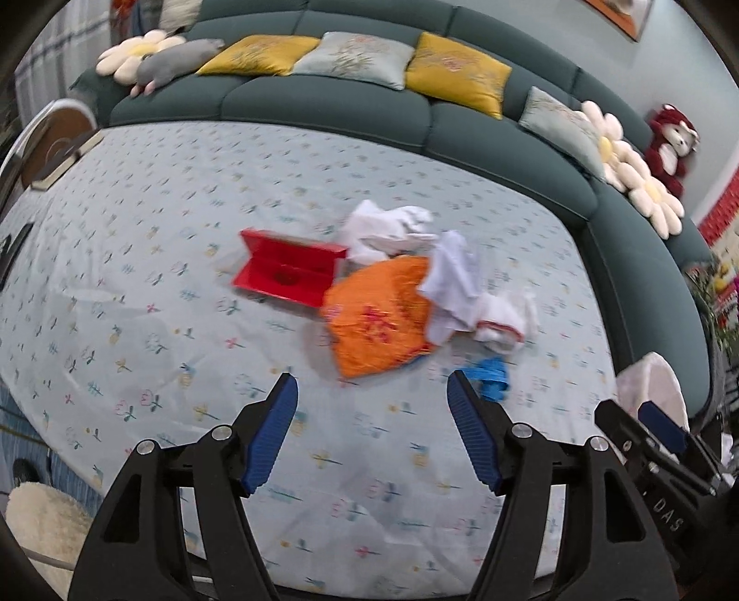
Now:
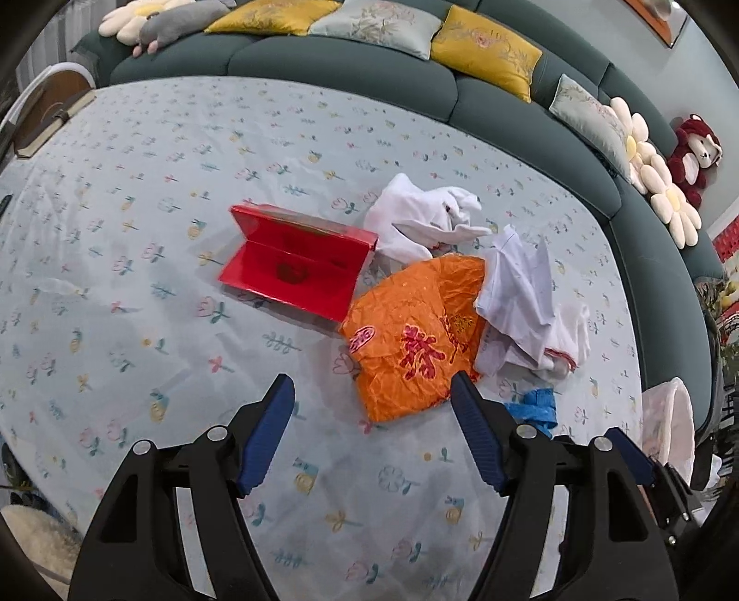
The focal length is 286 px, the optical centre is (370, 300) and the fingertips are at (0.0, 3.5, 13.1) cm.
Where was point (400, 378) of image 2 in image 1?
[363, 341]
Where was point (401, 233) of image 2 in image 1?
[366, 245]
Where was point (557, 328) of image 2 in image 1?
[500, 306]
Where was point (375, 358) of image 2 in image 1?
[341, 327]
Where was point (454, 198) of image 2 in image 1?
[410, 215]
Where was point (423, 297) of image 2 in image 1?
[380, 287]
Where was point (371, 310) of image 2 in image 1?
[340, 296]
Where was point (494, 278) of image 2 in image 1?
[435, 268]
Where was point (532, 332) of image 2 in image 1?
[465, 304]
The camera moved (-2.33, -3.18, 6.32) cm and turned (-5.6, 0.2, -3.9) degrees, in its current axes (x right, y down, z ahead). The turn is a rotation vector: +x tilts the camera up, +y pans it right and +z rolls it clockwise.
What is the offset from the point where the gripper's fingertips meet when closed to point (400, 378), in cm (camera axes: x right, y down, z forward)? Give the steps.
Match in image 1: (363, 341)
Lens distortion: small
Corrected for the turn = (363, 341) rotated by (5.6, -0.2, 3.9) degrees = (360, 312)
Shift in y = 312 - 378 = -66 px
Pixels from centre = 312 - 300 = 12 px
Depth = (focal length * move down - pixels from centre * move ahead) / shift = (286 * (-3.18) - 12 * 6.32) / (-66) = (-909.48 - 75.84) / (-66) = -985.32 / (-66) = 14.9 cm
Right of the camera = (x - centre x) * depth / focal length = (400 - 370) * 14.9 / 286 = 1.6 cm
Down from the camera = (y - centre y) * depth / focal length = (378 - 300) * 14.9 / 286 = 4.1 cm
Offset = (right, down, depth) - fingertips = (1.6, 4.1, 14.9) - (0.0, 3.5, 13.1) = (1.6, 0.6, 1.8) cm
Between the fingers? no
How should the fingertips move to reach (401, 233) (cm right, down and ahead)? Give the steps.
Match in image 1: (366, 245)
Lens distortion: small
Corrected for the turn = (366, 245) rotated by (5.6, -0.2, 3.9) degrees = (370, 215)
Shift in x = 370 - 401 = -31 px
Pixels from centre = 370 - 370 = 0 px
Depth = (focal length * move right - pixels from centre * move ahead) / shift = (286 * (-2.33) - 0 * 6.32) / (-31) = (-666.38 - 0) / (-31) = -666.38 / (-31) = 21.5 cm
Right of the camera ≈ 2.3 cm
Down from the camera ≈ -5.2 cm
Offset = (right, down, depth) - fingertips = (2.3, -5.2, 21.5) - (0.0, 3.5, 13.1) = (2.3, -8.7, 8.4) cm
Between the fingers? no
